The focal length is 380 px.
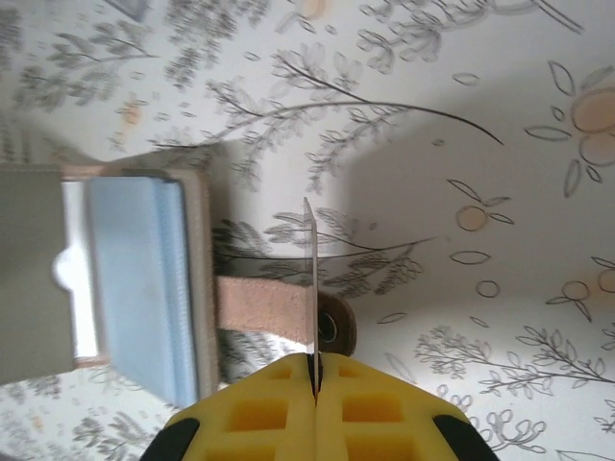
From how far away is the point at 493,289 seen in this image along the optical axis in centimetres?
11.6

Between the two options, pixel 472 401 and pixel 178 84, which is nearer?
pixel 472 401

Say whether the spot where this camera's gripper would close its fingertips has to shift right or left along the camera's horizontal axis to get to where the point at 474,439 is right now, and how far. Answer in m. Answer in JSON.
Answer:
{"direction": "right", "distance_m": 0.024}

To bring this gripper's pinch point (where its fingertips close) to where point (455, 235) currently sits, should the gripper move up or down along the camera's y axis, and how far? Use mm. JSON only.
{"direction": "up", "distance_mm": 34}

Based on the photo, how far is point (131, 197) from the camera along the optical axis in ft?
0.490

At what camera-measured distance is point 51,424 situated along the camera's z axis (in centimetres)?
24.4

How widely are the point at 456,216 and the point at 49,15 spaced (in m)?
0.215

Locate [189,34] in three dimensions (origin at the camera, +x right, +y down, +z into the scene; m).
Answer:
(-0.049, -0.080, 0.151)

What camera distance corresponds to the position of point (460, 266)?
12.0cm

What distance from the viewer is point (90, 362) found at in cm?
19.2

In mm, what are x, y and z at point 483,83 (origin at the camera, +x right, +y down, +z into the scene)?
(51, -43, 109)

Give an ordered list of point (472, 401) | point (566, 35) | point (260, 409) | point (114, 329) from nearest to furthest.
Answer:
point (260, 409) < point (566, 35) < point (472, 401) < point (114, 329)

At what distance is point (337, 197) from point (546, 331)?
0.078m

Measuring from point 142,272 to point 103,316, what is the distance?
5.1 centimetres

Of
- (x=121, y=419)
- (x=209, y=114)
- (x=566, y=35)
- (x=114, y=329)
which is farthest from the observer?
(x=121, y=419)

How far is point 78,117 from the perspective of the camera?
0.616 feet

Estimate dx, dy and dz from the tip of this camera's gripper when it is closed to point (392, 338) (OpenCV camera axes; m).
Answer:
(0.028, 0.003, 0.040)

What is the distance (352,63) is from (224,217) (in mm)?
78

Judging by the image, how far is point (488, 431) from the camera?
0.124m

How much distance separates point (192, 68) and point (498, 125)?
11.8cm

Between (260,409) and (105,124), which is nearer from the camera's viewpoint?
(260,409)

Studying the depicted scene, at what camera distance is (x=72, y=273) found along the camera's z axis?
0.604 ft

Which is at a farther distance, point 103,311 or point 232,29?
point 103,311

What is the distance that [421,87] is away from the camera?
11.7cm

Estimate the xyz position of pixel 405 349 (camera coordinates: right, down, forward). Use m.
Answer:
(0.033, 0.042, 0.132)

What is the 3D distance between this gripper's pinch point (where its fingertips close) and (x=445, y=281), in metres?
0.055

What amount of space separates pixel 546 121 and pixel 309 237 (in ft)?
0.268
